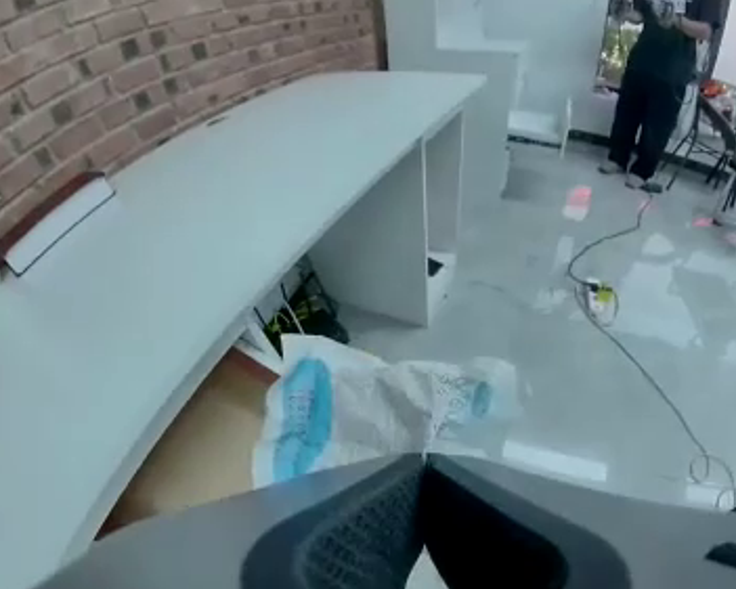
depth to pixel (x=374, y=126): 24.7 inches.
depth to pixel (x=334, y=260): 50.5 inches.
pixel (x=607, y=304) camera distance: 46.4 inches.
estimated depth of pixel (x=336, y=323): 52.3 inches.
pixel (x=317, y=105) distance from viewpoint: 31.5 inches.
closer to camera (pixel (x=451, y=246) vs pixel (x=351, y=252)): Pixel (x=351, y=252).
